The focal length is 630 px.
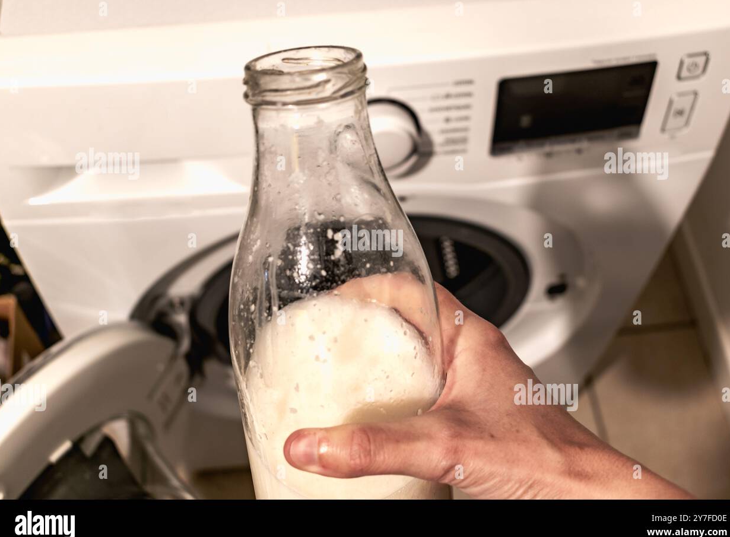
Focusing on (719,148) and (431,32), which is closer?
(431,32)

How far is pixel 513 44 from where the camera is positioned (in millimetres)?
539

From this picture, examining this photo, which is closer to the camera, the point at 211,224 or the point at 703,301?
the point at 211,224

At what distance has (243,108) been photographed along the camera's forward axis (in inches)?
21.5

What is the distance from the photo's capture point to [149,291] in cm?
72

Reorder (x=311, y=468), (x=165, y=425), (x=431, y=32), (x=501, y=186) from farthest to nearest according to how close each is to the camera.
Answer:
(x=165, y=425), (x=501, y=186), (x=431, y=32), (x=311, y=468)

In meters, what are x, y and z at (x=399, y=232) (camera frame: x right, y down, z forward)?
(0.02, -0.02, 0.38)

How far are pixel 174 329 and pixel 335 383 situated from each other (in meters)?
0.48

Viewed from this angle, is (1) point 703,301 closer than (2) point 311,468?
No

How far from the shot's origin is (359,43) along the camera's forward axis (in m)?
0.54

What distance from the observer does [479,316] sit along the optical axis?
477 millimetres

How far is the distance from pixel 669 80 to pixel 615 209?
165 mm

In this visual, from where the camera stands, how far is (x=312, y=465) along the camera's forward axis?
0.32m

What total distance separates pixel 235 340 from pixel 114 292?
0.36 m

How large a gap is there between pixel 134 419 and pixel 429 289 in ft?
1.44

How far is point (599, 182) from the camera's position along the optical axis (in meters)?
0.67

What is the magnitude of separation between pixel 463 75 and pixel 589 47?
0.11 metres

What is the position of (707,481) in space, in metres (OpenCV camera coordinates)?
(0.60, 0.37, 1.09)

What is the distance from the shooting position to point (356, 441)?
32 cm

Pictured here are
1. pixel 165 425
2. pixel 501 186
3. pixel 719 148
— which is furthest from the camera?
pixel 719 148

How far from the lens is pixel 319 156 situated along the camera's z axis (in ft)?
1.13

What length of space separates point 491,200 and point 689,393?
2.63 ft

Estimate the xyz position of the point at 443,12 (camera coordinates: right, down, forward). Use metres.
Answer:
(0.07, -0.23, 0.56)
